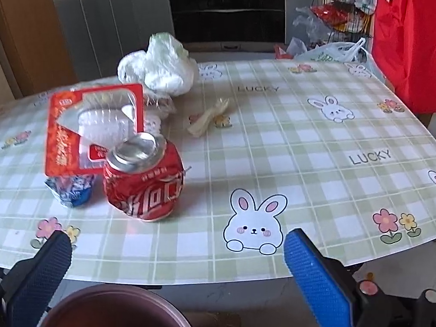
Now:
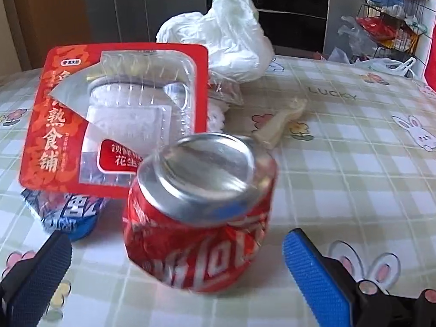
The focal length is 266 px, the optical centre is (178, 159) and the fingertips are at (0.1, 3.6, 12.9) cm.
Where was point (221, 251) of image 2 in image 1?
[156, 193]
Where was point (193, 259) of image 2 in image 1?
[142, 199]
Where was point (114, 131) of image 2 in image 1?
[96, 139]
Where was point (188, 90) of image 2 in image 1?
[134, 110]
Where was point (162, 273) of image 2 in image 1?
[126, 208]
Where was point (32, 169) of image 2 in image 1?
[52, 165]
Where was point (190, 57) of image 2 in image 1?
[133, 91]
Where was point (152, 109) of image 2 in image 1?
[116, 123]
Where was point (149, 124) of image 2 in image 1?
[116, 132]
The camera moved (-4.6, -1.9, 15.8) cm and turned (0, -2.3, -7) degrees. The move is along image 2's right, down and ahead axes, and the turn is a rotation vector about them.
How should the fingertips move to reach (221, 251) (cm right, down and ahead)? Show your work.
Match in image 1: (156, 193)
Lens distortion: too large to triangulate
Depth by eye ≈ 15.5 cm
Right of the camera ≈ 2.7 cm
Down from the camera ≈ 5.6 cm
Offset = (right, down, depth) − fingertips = (2.7, 5.6, 15.5) − (0.1, 3.6, 12.9) = (2.6, 2.0, 2.6) cm
Between the fingers? no
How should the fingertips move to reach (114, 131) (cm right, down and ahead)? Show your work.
Match in image 1: (96, 139)
Lens distortion: small
With the camera's turn undone = (96, 139) rotated by (0, 2.3, 7) degrees = (111, 130)
Parallax in x = 111 − 114 = -3 px, too small to triangulate
Depth by eye ≈ 19.4 cm
Right of the camera = (x − centre x) × depth ÷ focal length = (114 − 178) × 19.4 ÷ 266 = -4.7 cm
Down from the camera = (y − centre y) × depth ÷ focal length = (131 − 159) × 19.4 ÷ 266 = -2.0 cm
Offset = (right, down, depth) − fingertips = (-4.7, -2.0, 19.4) − (0.1, 3.6, 12.9) = (-4.8, -5.6, 6.5) cm
Between the fingers? no
